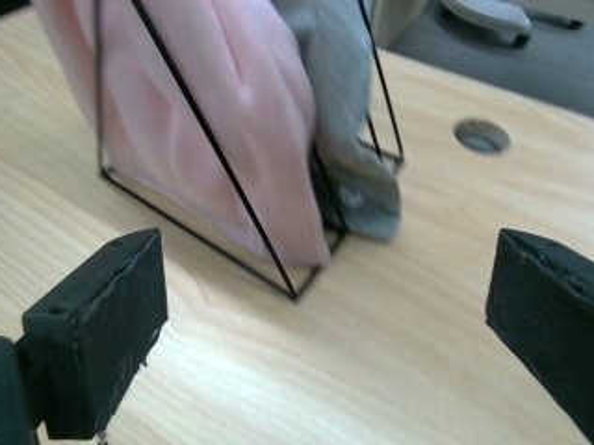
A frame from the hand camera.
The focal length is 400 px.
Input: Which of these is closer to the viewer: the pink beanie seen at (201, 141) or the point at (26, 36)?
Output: The pink beanie seen at (201, 141).
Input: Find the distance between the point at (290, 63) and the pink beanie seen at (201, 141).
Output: Roughly 2.4 in.
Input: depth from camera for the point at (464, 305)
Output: Roughly 10.2 in.
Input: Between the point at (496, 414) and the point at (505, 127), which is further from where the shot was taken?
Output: The point at (505, 127).
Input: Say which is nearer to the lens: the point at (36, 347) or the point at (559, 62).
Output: The point at (36, 347).
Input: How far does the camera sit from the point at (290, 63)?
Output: Roughly 7.5 in.
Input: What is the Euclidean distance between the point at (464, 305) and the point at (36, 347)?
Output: Roughly 9.8 in.
